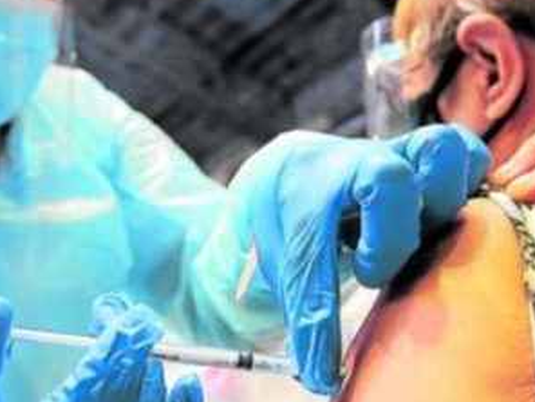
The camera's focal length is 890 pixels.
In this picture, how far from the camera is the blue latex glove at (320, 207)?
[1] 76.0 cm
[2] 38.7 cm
2

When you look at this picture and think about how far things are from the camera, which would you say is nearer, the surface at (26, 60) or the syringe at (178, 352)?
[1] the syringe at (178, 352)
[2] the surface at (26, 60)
1

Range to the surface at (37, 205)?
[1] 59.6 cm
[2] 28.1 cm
1

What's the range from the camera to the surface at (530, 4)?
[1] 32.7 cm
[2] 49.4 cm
2

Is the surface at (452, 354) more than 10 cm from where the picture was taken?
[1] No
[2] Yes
2

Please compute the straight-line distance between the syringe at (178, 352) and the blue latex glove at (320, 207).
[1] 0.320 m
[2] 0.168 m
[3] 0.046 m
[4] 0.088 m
4

